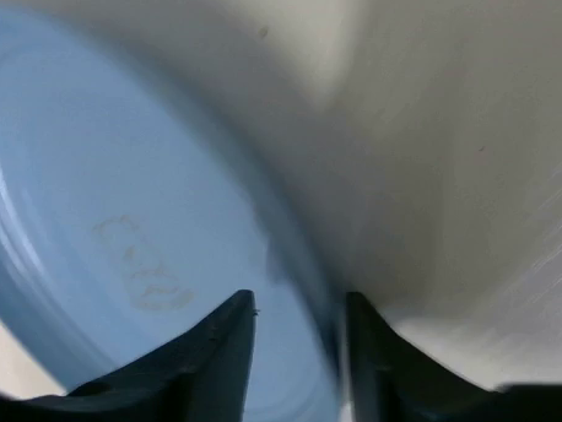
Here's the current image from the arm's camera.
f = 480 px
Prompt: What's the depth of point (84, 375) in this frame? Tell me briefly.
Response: Close to 237 mm.

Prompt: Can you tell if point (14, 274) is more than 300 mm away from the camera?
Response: no

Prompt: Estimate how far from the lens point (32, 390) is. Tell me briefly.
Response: 373 mm.

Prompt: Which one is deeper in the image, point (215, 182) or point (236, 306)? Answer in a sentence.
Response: Point (215, 182) sits farther back.

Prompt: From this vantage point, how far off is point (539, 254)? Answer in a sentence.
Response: I'd say 104 mm.

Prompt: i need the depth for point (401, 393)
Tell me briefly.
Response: Depth: 70 mm.

